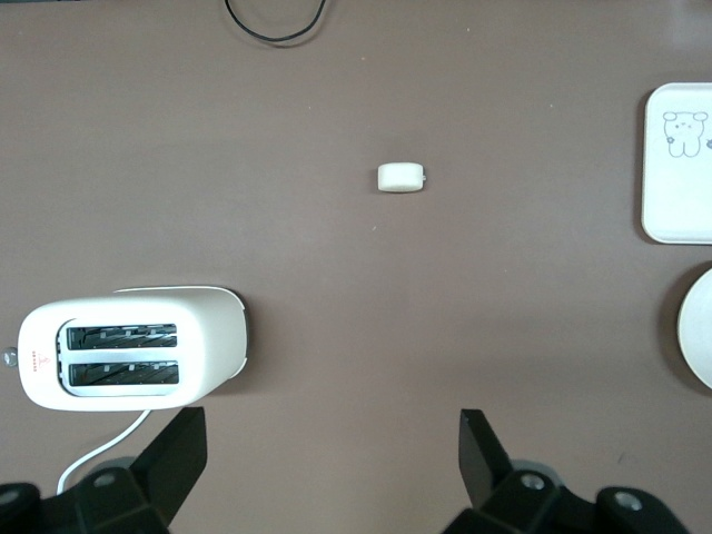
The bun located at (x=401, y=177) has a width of 4.1 cm.
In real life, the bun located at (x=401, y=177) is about 6.5 cm long.
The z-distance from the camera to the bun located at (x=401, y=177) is 58.0 cm.
